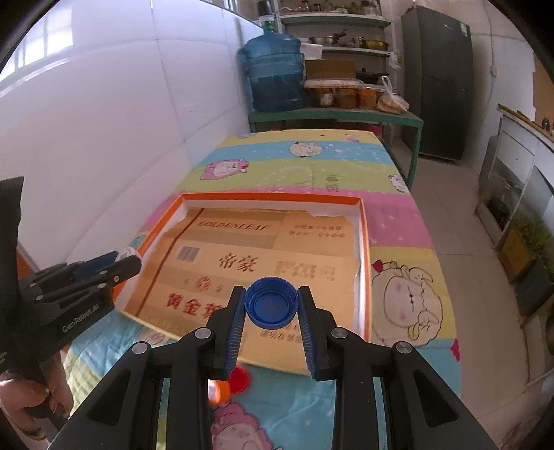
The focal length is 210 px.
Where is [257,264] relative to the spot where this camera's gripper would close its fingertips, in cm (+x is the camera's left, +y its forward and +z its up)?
(2.0, 12.3, 0.3)

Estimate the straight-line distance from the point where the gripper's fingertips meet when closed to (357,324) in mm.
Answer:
111

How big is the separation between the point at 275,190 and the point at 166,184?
25.9 cm

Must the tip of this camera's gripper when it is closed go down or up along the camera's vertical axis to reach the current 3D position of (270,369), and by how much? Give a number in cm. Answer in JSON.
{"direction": "down", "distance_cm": 8.5}

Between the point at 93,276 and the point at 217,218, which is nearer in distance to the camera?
the point at 93,276

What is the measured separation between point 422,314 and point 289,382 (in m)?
0.154

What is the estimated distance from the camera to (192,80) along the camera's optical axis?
17.87 inches

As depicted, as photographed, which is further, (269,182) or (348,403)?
(269,182)

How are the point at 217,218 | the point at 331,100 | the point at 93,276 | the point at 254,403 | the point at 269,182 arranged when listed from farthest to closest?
the point at 331,100, the point at 269,182, the point at 217,218, the point at 254,403, the point at 93,276

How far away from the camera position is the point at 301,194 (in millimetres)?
299

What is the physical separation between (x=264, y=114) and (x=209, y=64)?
15.35 inches

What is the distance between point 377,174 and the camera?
1.256ft

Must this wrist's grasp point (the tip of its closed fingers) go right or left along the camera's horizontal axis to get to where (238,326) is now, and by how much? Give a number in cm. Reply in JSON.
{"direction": "left", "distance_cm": 1.8}

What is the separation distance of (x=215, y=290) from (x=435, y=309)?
25.4 cm

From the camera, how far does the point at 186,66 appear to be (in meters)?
0.411

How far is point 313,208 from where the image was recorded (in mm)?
307

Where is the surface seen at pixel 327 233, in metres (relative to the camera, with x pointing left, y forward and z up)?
(-0.071, 0.277, 0.004)

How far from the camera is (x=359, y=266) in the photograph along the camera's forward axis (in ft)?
0.753

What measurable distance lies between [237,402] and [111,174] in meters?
0.390

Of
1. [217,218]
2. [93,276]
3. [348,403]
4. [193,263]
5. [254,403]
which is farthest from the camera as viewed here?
[217,218]

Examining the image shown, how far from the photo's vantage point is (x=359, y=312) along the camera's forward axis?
0.636 feet

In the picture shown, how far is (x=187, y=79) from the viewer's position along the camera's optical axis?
435mm

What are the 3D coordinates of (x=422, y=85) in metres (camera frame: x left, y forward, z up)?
(-1.204, 1.066, 1.220)

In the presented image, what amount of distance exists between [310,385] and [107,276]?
0.192 metres

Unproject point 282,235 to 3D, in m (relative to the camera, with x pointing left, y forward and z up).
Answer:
(-0.012, 0.285, 0.001)

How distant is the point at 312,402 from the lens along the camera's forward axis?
0.141 m

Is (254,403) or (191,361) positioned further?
(254,403)
